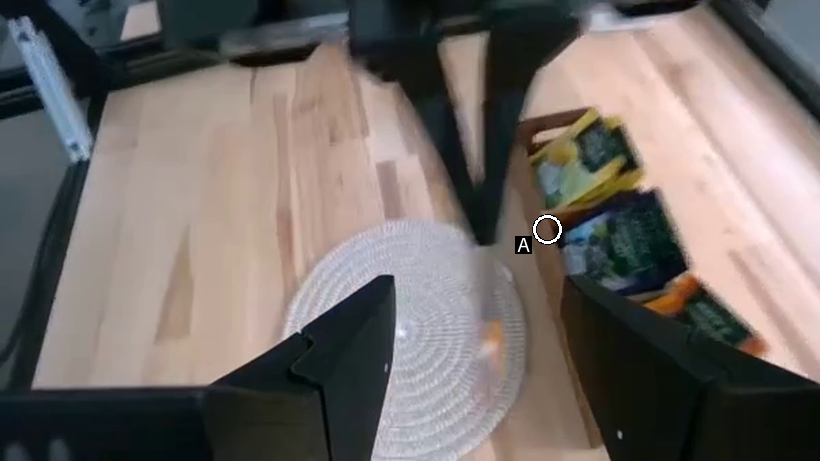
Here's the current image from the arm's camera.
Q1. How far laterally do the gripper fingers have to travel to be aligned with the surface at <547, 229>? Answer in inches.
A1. 3 right

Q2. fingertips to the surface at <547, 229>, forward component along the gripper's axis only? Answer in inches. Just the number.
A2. 8

